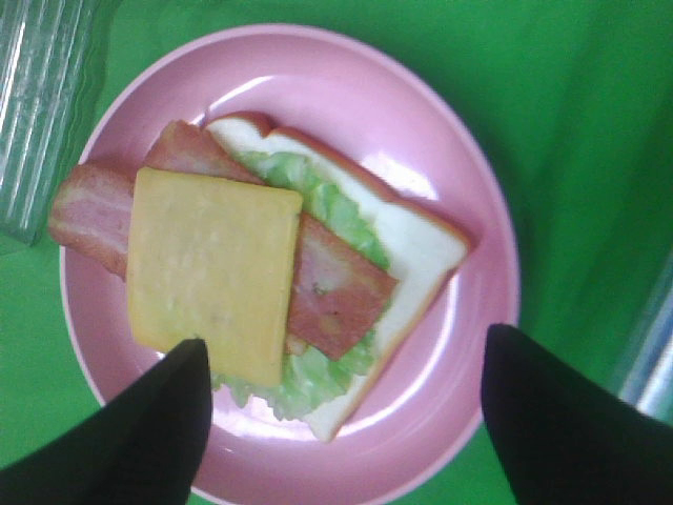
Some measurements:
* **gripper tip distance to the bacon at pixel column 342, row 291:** 9.6 cm
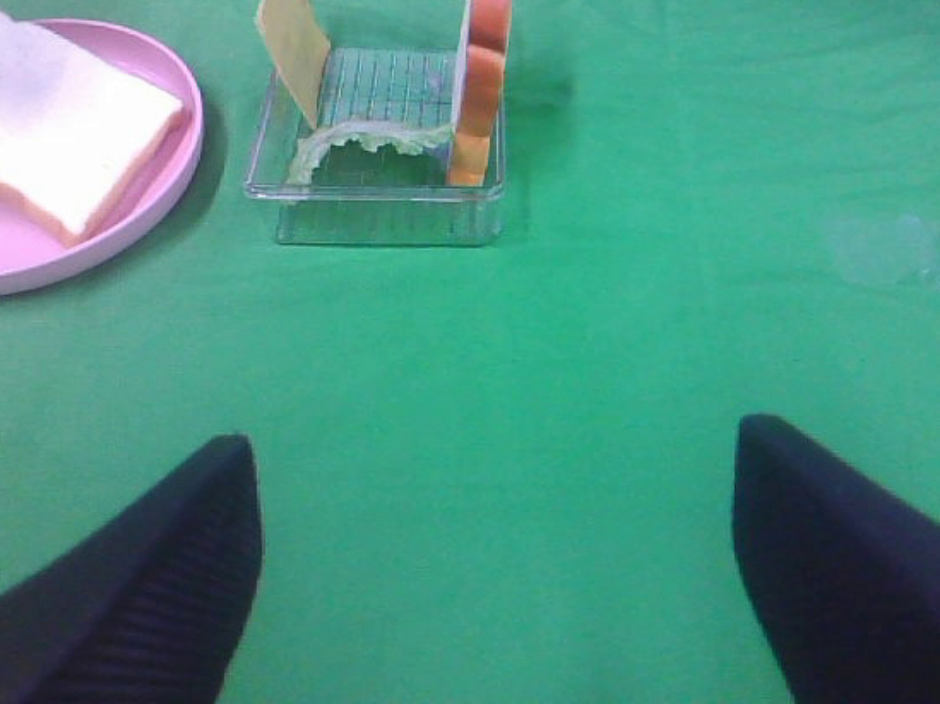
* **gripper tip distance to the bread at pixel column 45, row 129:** 44.3 cm
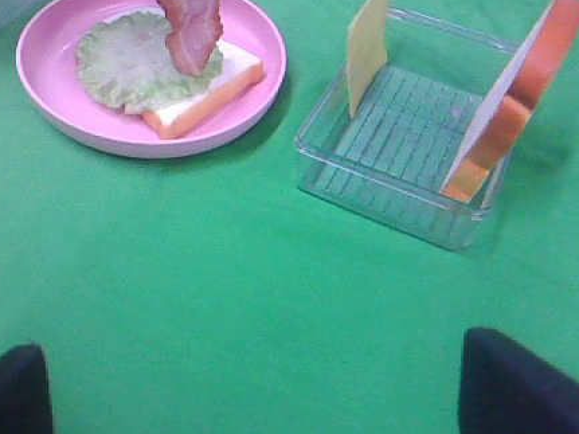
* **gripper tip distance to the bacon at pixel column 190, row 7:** 37.5 cm
